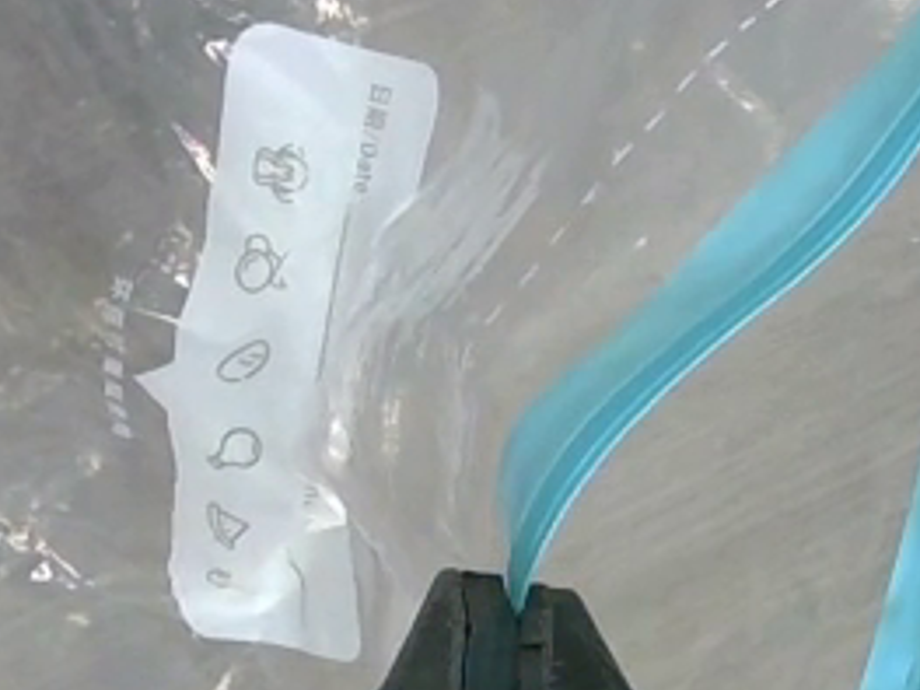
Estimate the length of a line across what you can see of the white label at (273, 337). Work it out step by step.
True size: about 13.3 cm
Opposite edges: (230, 639), (317, 39)
Apparent size = sqrt((317 - 230)^2 + (639 - 39)^2) = 606 px
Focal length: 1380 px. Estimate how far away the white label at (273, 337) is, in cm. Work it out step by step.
Depth = focal length * true size / apparent size = 1380 * 13.3 / 606 = 30.3 cm
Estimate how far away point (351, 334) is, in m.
0.303
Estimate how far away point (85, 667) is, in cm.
30.1
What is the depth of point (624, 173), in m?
0.320
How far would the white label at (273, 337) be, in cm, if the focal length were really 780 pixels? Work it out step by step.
Depth = focal length * true size / apparent size = 780 * 13.3 / 606 = 17.1 cm
